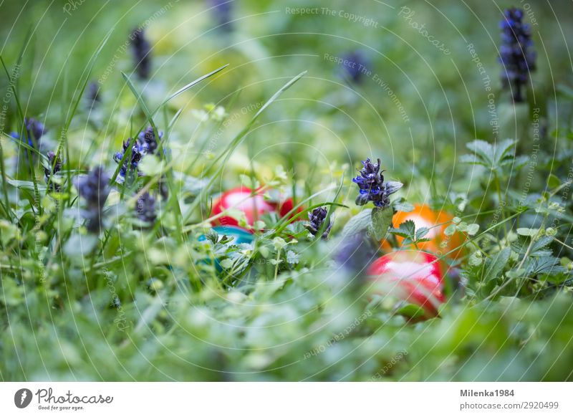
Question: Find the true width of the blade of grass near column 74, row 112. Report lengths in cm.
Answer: 0.4

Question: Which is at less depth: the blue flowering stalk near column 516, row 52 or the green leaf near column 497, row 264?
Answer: green leaf

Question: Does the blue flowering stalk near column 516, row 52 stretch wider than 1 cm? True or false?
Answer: true

